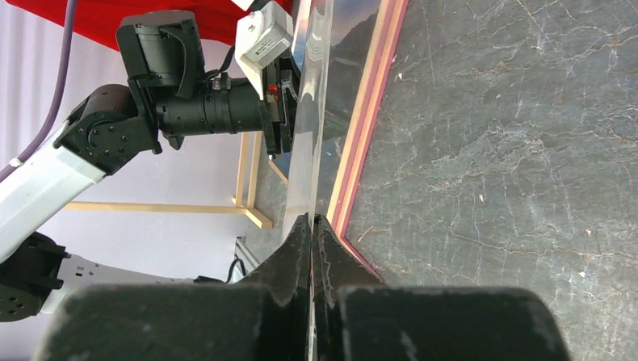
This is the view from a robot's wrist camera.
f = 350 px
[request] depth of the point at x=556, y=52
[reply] 21.7 centimetres.
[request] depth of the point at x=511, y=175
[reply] 23.8 centimetres.
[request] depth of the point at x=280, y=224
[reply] 62.7 centimetres.
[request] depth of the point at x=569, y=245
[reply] 20.2 centimetres.
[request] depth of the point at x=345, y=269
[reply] 8.7 centimetres.
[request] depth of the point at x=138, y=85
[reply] 32.2 centimetres.
